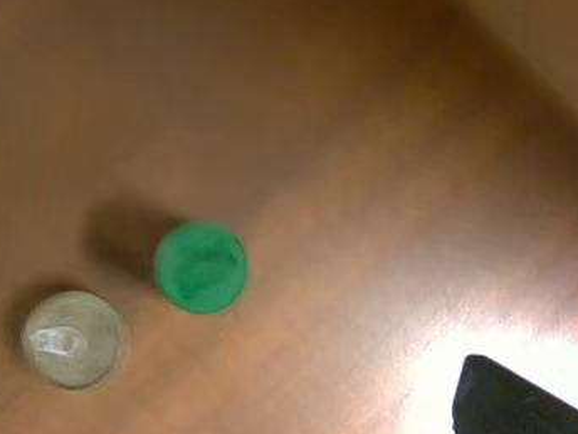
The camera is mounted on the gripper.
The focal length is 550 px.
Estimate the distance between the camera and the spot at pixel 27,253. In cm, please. Roughly 42.6 cm from the viewpoint.
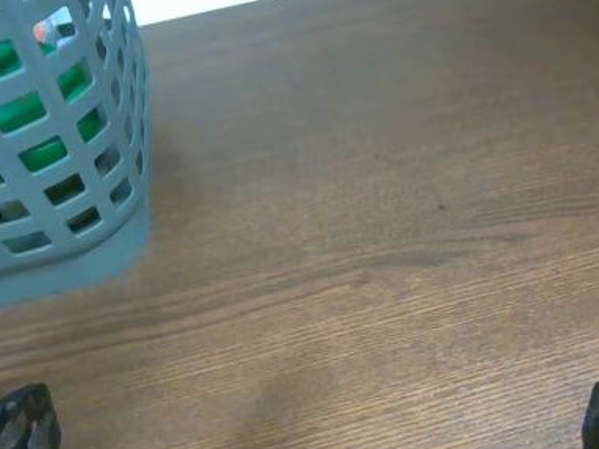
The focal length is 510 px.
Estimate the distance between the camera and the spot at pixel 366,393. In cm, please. Roughly 23.6 cm from the viewpoint.
